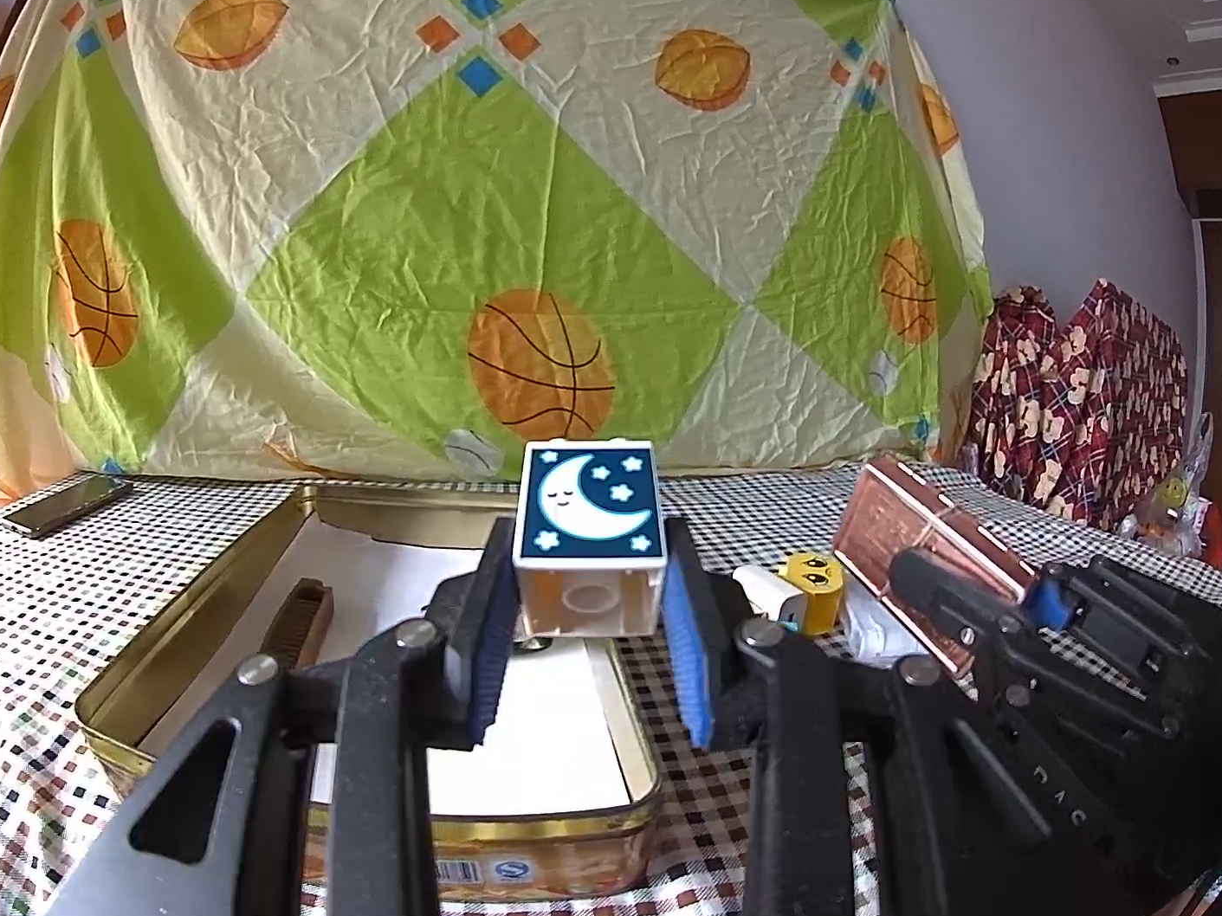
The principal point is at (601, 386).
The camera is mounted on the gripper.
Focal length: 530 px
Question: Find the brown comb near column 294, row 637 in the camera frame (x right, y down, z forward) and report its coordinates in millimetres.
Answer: (-142, 115, 207)

